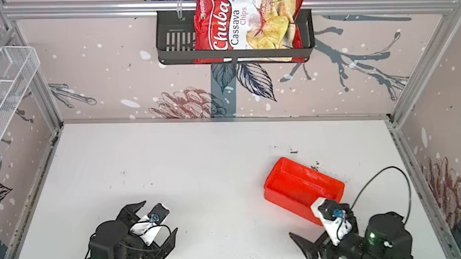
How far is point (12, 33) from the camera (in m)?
0.968
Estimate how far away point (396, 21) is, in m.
1.007
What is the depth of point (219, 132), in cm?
126.0
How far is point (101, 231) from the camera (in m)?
0.649
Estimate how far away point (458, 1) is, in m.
0.924
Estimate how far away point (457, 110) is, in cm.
96.9
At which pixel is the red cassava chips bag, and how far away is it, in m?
(225, 20), 0.892 m
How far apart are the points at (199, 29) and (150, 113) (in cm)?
43.4
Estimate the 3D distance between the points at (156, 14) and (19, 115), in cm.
51.9
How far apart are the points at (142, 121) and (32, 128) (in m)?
0.351
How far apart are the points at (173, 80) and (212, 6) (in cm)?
34.0
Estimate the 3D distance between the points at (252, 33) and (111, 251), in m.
0.610
